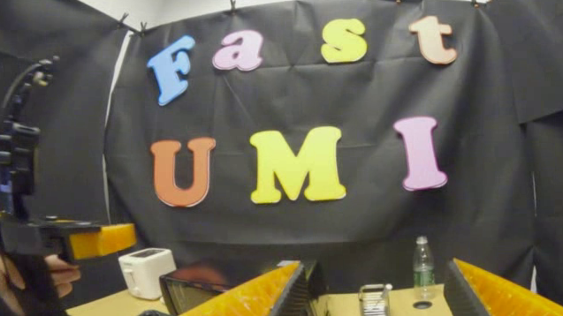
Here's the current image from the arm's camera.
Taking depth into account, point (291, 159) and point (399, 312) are 71 centimetres apart.
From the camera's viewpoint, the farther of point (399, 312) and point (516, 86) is point (516, 86).
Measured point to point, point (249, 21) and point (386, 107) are 82 centimetres apart.
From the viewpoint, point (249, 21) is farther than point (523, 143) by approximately 46 centimetres.
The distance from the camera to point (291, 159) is 108 centimetres.
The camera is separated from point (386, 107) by 100 centimetres.
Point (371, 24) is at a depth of 109 centimetres.
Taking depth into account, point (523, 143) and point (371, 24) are 88 centimetres apart.
